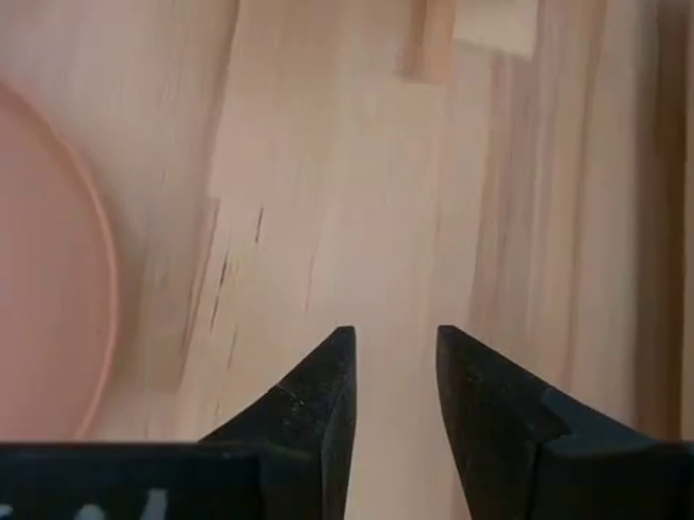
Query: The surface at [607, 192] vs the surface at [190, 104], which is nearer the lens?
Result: The surface at [190, 104].
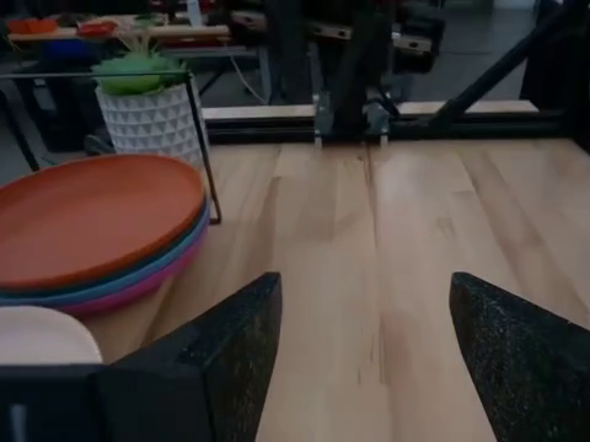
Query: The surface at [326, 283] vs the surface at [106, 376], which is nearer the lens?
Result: The surface at [106, 376].
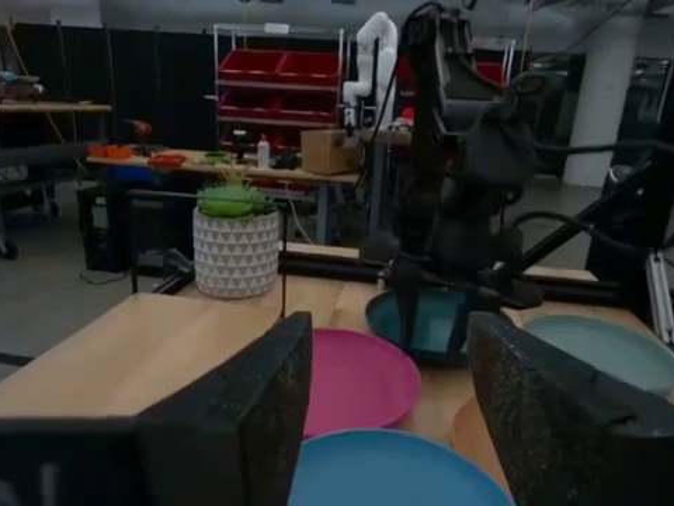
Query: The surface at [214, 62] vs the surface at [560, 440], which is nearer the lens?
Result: The surface at [560, 440].
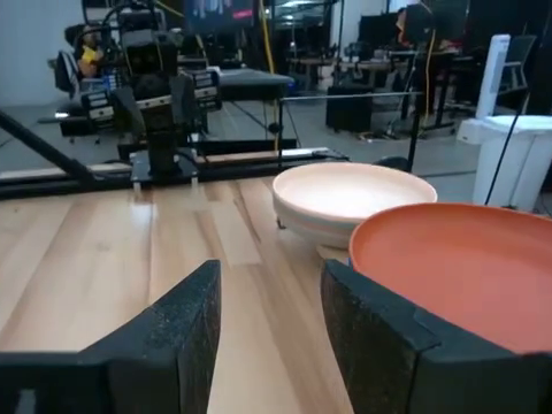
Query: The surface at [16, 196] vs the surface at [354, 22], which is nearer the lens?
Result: The surface at [16, 196].
